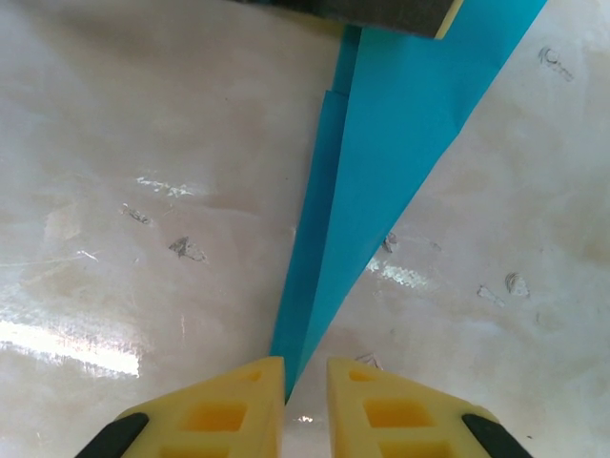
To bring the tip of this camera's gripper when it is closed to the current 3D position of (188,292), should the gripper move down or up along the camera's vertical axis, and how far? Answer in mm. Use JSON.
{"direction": "up", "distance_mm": 19}

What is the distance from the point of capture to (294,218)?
105mm

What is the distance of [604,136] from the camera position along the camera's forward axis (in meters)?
0.121

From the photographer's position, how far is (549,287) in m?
0.120

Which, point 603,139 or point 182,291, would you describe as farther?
point 603,139

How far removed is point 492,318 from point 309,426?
6.5cm

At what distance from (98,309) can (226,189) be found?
0.046 metres

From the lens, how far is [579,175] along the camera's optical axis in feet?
0.393

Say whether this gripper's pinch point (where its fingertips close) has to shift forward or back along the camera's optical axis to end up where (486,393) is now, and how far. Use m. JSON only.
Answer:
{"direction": "forward", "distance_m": 0.024}

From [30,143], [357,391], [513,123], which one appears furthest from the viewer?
[513,123]

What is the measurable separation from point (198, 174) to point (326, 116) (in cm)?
3.9

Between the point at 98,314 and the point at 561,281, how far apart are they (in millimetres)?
139

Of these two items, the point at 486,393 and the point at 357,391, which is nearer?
the point at 357,391

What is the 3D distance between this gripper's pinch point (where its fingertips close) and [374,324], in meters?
0.027

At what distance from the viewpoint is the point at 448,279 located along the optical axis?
11.3 cm

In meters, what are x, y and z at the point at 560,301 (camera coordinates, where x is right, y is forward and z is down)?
(0.083, 0.121, 0.022)

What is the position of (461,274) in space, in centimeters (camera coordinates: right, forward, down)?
(4.8, 11.4, 1.3)

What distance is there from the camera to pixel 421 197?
11.1 centimetres

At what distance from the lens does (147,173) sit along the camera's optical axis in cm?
9.7

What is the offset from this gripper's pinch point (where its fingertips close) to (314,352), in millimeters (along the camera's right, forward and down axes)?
(2, 14, -1)

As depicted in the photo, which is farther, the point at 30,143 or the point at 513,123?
the point at 513,123

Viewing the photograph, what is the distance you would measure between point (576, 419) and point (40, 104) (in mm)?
185

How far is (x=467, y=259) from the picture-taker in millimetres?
114

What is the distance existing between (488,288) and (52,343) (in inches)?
4.88

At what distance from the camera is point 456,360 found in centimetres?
11.5

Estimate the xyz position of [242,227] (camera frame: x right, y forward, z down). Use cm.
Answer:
(-1.7, 10.3, -0.2)

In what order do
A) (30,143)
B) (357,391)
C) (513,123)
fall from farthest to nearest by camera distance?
(513,123), (30,143), (357,391)
